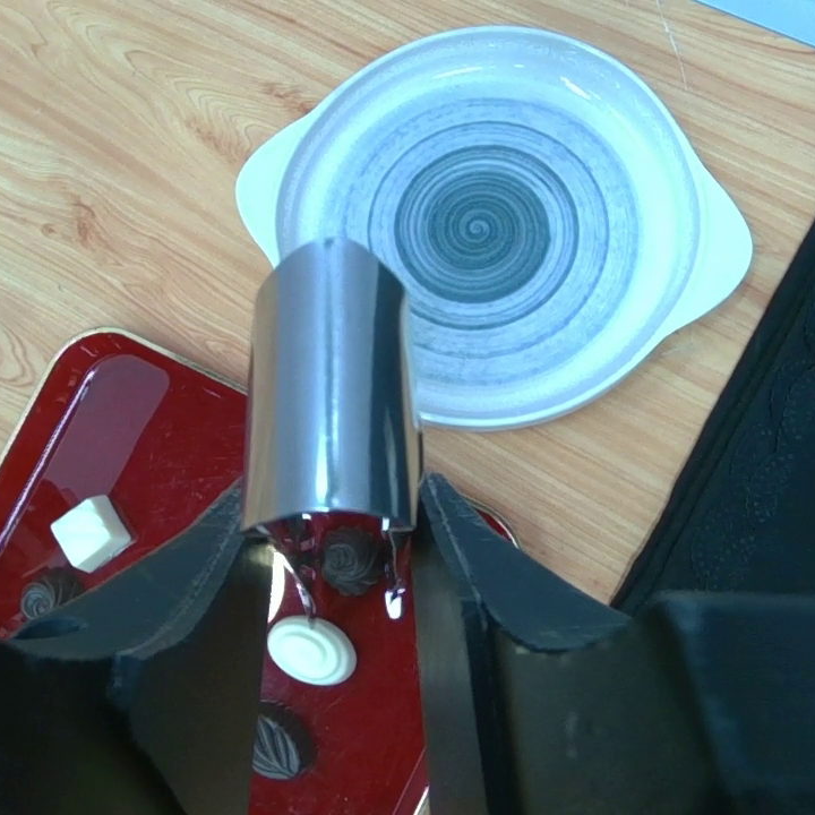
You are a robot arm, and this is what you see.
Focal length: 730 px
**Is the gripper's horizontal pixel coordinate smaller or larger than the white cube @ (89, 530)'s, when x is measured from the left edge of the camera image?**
larger

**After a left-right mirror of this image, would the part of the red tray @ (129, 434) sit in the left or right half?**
right

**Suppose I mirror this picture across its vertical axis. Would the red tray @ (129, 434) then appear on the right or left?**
right

